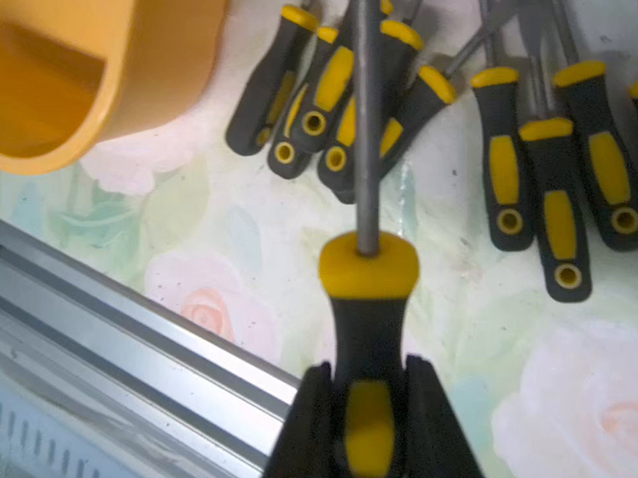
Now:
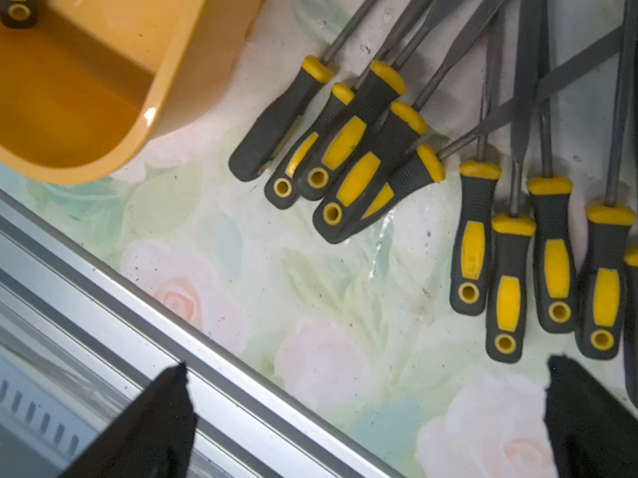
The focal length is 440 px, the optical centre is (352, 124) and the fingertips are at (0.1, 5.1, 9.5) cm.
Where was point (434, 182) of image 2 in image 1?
[446, 106]
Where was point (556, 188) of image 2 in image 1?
[585, 72]
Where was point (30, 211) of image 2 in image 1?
[56, 250]
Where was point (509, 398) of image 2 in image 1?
[592, 353]
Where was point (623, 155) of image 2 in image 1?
out of view
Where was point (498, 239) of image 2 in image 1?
[531, 150]
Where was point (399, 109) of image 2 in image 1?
[387, 26]
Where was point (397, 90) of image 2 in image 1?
[383, 11]
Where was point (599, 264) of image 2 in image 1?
out of view
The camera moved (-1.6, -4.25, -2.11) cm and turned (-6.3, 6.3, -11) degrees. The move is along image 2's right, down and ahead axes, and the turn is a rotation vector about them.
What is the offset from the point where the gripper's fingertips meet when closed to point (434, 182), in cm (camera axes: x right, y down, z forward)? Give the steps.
Same point in image 1: (446, 106)
Lens distortion: small
Corrected for the turn = (446, 106) rotated by (6.3, -6.3, 11) degrees = (403, 72)
Parallax in y = 72 − 182 = -110 px
Pixels from centre = 72 − 124 = -52 px
Depth = (focal length × move down − pixels from centre × move ahead) / parallax = (440 × (-4.25) − (-52) × (-2.11)) / (-110) = (-1870 − 109.72) / (-110) = -1979.72 / (-110) = 18.0 cm
Right of the camera ≈ 3.4 cm
Down from the camera ≈ 2.2 cm
From the fingertips = (right, down, depth) − fingertips = (3.4, 2.2, 18.0) − (0.1, 5.1, 9.5) = (3.3, -2.9, 8.5) cm
If I closed now, would that point be between the fingertips? no
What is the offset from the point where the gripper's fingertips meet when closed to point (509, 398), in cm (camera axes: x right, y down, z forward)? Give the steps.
Same point in image 1: (592, 353)
Lens distortion: small, but non-square pixels can throw off triangulation
Depth by eye ≈ 20.1 cm
Right of the camera ≈ 7.2 cm
Down from the camera ≈ 11.7 cm
From the fingertips = (right, down, depth) − fingertips = (7.2, 11.7, 20.1) − (0.1, 5.1, 9.5) = (7.1, 6.6, 10.6) cm
If I closed now, would that point be between the fingertips? no
